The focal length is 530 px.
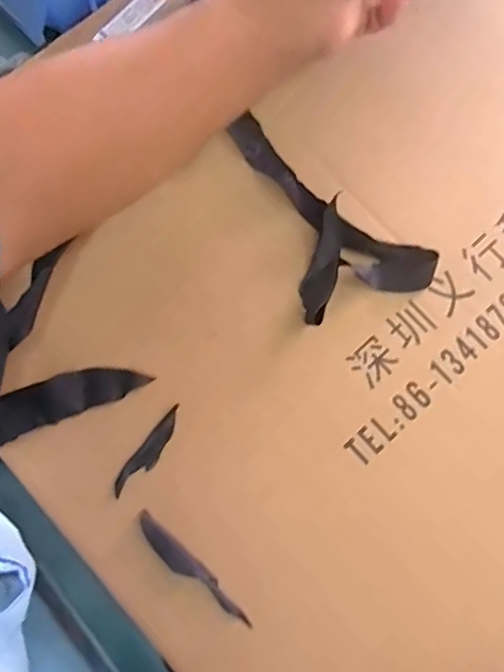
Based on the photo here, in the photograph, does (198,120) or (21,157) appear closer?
(21,157)

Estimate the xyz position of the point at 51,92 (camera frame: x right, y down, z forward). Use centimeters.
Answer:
(-8.9, -10.9, 23.7)

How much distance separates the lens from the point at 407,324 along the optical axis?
36.7 cm

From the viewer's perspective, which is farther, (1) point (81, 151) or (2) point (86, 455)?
(2) point (86, 455)

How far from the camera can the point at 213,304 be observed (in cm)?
35.9

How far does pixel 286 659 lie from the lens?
1.196 feet

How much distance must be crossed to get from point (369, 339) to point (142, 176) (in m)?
0.18

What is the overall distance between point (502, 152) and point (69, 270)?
0.33 m

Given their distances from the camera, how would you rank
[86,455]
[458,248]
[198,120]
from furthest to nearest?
[458,248], [86,455], [198,120]

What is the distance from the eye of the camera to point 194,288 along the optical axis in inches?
14.04

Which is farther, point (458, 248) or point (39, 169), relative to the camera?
point (458, 248)

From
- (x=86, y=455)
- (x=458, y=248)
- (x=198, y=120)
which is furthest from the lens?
(x=458, y=248)

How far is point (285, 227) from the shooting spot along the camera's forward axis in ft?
1.21

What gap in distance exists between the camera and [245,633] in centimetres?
36.1

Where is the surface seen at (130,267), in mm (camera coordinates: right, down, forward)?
(-80, -45, 351)

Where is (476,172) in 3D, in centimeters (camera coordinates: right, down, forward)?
(16.7, -12.1, 39.3)

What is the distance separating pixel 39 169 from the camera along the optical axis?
25.2cm

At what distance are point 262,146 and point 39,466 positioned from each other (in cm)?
26.6

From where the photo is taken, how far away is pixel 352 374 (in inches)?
14.17

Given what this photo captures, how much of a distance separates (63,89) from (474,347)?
0.29 metres

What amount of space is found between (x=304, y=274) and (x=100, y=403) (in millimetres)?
163

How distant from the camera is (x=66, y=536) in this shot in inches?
13.09

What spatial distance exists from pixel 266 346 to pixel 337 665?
227mm
